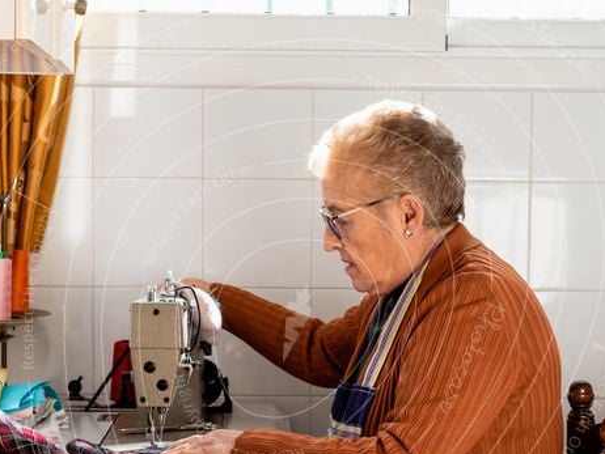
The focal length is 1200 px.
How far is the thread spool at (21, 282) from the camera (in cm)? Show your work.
Edge pixels: (20, 249), (20, 316)
True size ~ 12.9 cm
Apparent size = 316 - 249 = 67 px
Distance from the camera = focal length * true size / apparent size = 1200 * 12.9 / 67 = 231.0 cm
